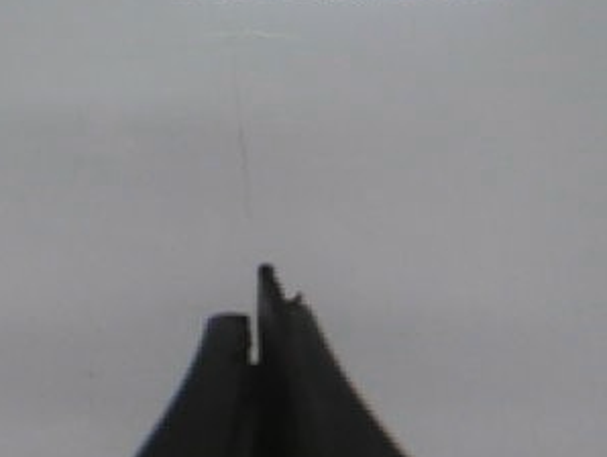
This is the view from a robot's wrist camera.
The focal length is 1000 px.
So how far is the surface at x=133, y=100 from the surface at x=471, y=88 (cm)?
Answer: 10.4 centimetres
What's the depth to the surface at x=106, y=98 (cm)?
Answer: 30.5 centimetres
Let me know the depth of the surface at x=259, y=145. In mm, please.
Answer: 309 millimetres
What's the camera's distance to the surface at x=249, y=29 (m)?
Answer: 0.303 metres
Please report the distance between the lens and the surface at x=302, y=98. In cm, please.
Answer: 30.7 centimetres
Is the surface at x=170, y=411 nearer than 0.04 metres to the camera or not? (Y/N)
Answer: N
